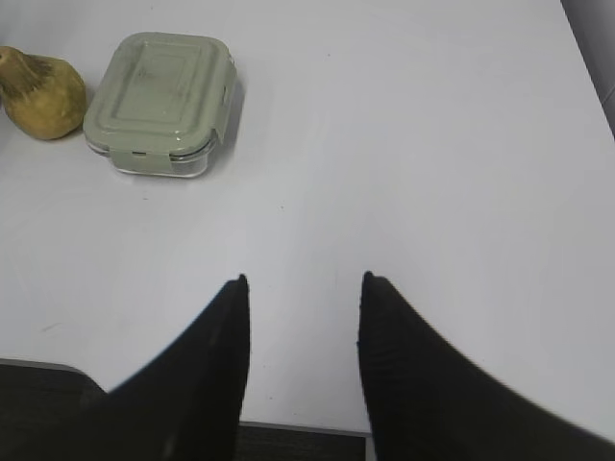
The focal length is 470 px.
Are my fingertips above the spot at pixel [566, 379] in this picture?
yes
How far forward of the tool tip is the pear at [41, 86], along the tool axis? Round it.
around 12 in
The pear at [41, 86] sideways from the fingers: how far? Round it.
left by 8 in
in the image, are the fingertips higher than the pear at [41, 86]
no
